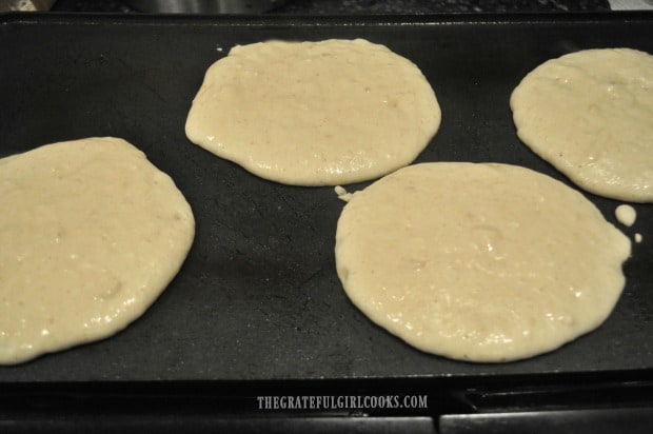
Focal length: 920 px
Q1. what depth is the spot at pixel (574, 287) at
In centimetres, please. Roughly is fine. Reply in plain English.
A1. The camera sees the spot at pixel (574, 287) at a depth of 40 centimetres.

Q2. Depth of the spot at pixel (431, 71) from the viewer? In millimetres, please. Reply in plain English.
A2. The spot at pixel (431, 71) has a depth from the camera of 502 millimetres.

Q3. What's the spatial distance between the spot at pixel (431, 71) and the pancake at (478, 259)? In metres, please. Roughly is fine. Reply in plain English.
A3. The distance of the spot at pixel (431, 71) from the pancake at (478, 259) is about 0.14 metres.

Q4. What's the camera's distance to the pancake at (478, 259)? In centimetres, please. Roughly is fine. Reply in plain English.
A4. Seen from the camera, the pancake at (478, 259) lies at a depth of 41 centimetres.

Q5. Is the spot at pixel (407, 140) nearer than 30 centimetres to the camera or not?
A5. No.

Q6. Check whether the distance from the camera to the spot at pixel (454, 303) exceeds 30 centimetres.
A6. Yes.

